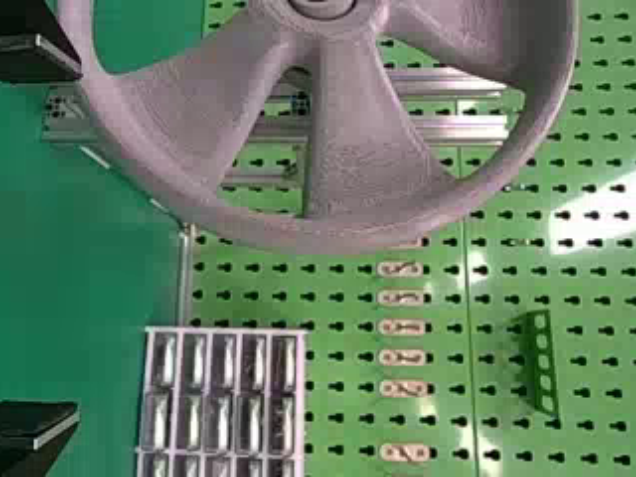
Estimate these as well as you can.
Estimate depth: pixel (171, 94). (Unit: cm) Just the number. 23.6
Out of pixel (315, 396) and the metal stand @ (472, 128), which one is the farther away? pixel (315, 396)
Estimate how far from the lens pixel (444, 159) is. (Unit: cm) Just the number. 80.3
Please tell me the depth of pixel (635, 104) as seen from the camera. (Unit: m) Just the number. 0.824
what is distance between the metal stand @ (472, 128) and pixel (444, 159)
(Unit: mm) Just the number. 456
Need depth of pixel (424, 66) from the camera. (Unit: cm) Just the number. 84.2
